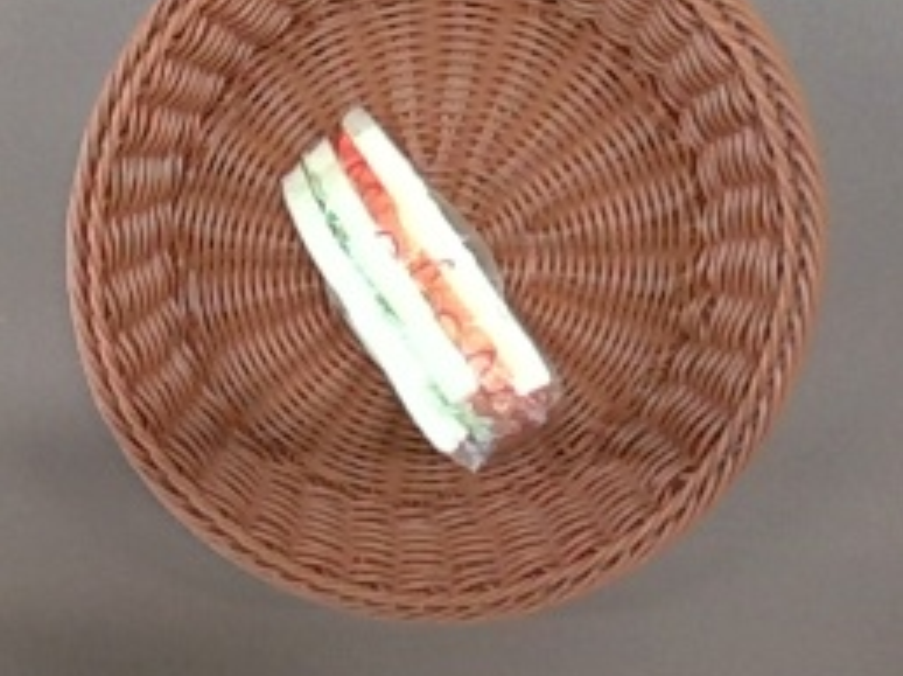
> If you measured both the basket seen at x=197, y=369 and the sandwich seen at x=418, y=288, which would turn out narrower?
sandwich
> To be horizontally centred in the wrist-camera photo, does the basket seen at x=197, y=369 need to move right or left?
right
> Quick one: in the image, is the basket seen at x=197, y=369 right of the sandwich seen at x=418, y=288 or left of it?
left
